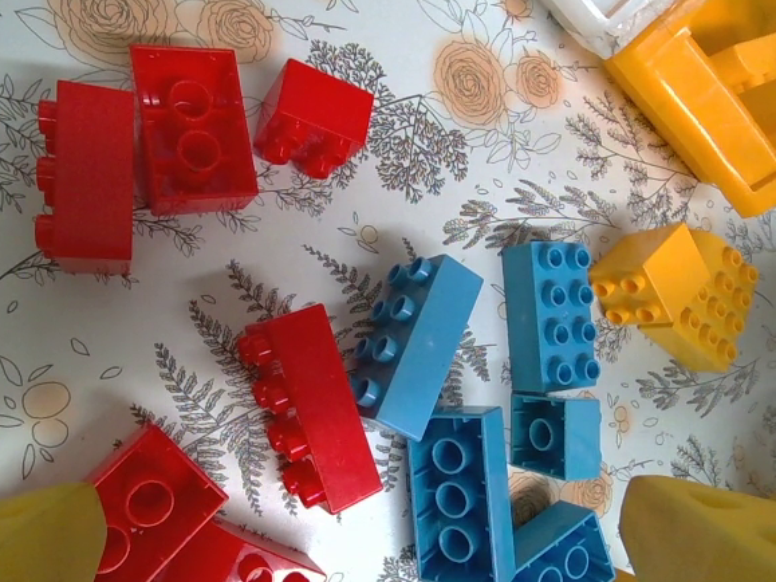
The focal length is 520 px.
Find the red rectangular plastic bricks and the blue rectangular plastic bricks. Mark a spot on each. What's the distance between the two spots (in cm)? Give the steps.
Red rectangular plastic bricks: pixel (307, 405), depth ≈ 16.0 cm
Blue rectangular plastic bricks: pixel (421, 338), depth ≈ 17.8 cm
Difference in the image plane ≈ 4.2 cm
Depth difference = 17.8 - 16.0 = 1.8 cm
Total distance = √(difference in the image plane² + depth difference²) = √(4.2² + 1.8²) = 4.6 cm
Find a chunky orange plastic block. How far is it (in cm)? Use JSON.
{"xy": [676, 293], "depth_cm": 23.6}
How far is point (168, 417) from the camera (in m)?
0.172
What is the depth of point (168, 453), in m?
0.153
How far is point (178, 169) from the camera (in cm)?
15.8
